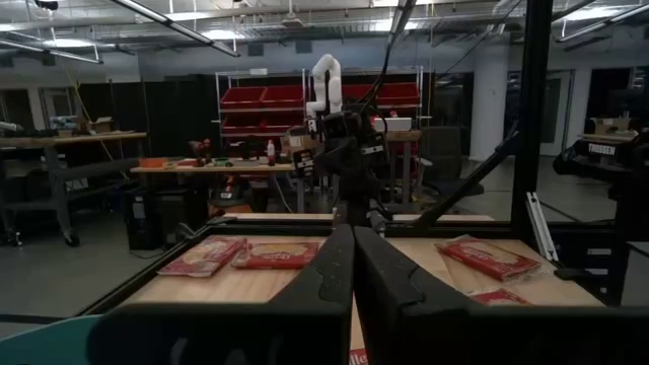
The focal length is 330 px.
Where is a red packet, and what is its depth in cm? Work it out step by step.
Location: (492, 260)
Edges: (443, 242), (525, 273)
Span in pixels = √((525 − 443)² + (273 − 242)²) = 88 px
True span ≈ 16.5 cm
Depth = focal length × true span ÷ span in pixels = 330 × 16.5 ÷ 88 = 61.9 cm
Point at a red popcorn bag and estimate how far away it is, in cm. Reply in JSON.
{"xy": [262, 254], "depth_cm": 64.8}
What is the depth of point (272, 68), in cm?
467.9
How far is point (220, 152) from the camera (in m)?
3.621
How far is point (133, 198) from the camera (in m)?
2.978
